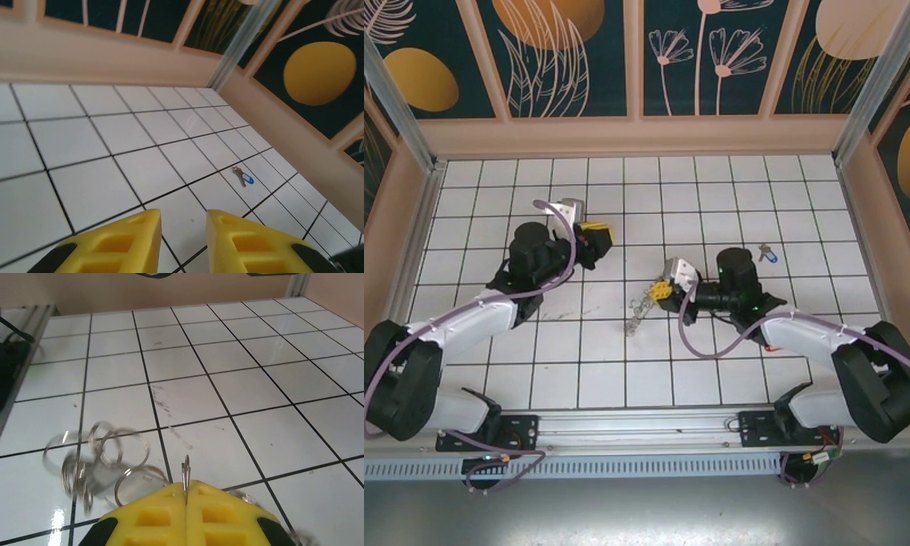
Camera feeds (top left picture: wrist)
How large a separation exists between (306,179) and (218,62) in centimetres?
48.1

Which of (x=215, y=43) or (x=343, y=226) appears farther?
(x=215, y=43)

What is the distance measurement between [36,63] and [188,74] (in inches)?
17.14

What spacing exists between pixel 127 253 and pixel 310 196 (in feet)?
2.074

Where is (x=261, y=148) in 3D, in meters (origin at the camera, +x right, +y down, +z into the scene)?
(0.233, 0.030, 0.651)

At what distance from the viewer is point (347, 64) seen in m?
0.585

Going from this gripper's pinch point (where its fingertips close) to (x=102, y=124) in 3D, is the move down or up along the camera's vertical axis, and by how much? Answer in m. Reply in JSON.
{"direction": "up", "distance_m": 0.059}

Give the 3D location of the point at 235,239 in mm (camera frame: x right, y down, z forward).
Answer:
(17, 31, 69)

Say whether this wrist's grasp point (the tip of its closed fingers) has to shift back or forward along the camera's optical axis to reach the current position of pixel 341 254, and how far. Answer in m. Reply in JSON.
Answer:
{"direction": "forward", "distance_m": 0.109}

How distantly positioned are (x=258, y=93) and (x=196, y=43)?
0.890 feet

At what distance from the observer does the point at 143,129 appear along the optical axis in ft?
1.529

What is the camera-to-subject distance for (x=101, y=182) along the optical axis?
332 millimetres

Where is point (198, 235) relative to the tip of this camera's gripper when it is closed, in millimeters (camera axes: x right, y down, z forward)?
(25, 114, 246)

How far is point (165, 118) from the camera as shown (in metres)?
0.534

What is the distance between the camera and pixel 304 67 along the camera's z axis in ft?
2.150

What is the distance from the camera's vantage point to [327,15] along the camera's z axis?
1.967ft

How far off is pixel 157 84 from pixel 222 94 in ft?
0.922

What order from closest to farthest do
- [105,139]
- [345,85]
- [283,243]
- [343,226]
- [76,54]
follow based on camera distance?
[283,243], [105,139], [76,54], [343,226], [345,85]

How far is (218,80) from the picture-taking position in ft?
2.747

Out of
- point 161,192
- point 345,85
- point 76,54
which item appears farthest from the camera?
point 345,85

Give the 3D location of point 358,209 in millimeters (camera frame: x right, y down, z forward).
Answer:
(481, 195, 605)

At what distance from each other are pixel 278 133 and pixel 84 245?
29.52 inches

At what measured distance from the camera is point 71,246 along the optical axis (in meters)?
0.064

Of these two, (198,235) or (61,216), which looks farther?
(198,235)

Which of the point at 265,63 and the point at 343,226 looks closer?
the point at 343,226

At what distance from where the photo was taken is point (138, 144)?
1.404 ft

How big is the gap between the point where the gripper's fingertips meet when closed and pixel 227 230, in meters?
0.026
